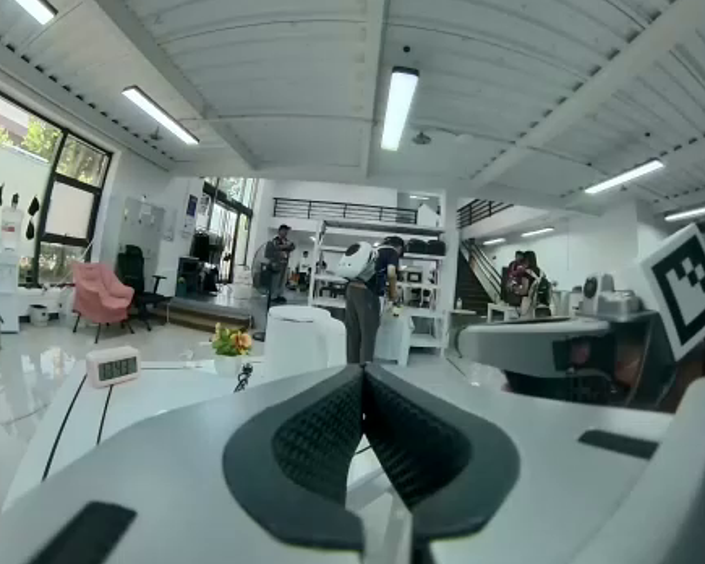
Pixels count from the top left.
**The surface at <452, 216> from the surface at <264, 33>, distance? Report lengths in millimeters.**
It comes to 3540 millimeters.

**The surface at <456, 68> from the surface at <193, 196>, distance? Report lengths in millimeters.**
It comes to 5011 millimeters.

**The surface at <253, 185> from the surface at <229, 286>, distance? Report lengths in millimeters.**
It comes to 2170 millimeters.

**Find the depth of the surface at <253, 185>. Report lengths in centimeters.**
The surface at <253, 185> sits about 463.0 centimeters away.

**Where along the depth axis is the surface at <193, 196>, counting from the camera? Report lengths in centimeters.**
About 431.1 centimeters from the camera.

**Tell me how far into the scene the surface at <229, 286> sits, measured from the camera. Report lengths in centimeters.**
Maybe 489.2 centimeters.

